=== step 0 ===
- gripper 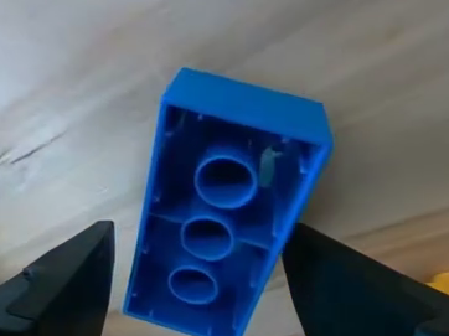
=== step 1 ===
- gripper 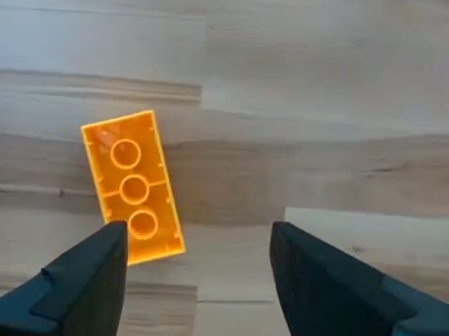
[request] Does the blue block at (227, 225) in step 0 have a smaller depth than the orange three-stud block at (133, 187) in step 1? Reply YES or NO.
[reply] YES
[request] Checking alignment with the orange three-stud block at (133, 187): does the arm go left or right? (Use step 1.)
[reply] Left
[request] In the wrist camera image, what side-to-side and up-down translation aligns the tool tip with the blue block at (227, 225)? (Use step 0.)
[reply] 3 mm right; 14 mm up
